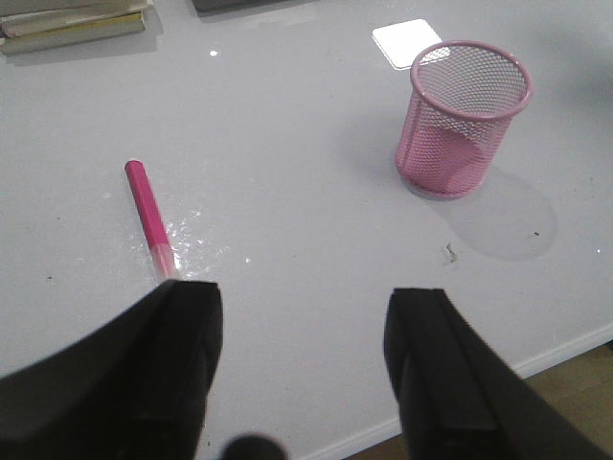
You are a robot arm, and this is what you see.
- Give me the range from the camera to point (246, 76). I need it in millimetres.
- 496 millimetres
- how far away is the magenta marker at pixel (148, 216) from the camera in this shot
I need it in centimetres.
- 37.5 centimetres
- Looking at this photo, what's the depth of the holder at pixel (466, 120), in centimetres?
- 33.0 centimetres
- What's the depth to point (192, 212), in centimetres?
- 39.5 centimetres
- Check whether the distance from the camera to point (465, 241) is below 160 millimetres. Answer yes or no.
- no
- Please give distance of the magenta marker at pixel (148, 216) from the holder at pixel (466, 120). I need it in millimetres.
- 251 millimetres
